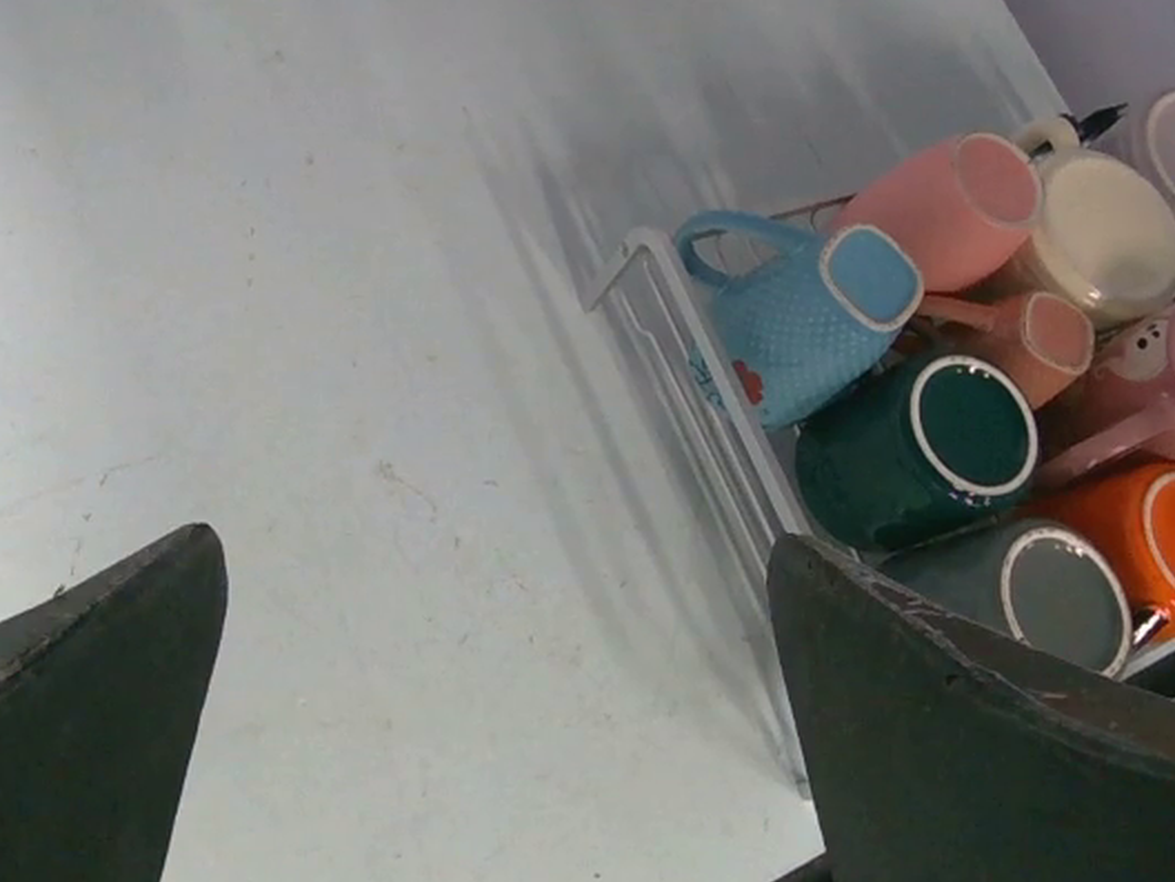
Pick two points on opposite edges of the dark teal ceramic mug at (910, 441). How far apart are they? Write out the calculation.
True span ≈ 7.9 cm
Edges: (884, 376), (947, 530)
Span in pixels = √((947 − 884)² + (530 − 376)²) = 166 px
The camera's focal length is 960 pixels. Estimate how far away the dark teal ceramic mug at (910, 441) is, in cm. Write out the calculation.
Distance from the camera = focal length × true span / span in pixels = 960 × 7.9 / 166 = 45.7 cm
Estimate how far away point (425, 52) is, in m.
0.589
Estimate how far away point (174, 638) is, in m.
0.128
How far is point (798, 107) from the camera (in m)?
0.654
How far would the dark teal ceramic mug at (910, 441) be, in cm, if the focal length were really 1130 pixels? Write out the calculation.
Distance from the camera = focal length × true span / span in pixels = 1130 × 7.9 / 166 = 53.8 cm
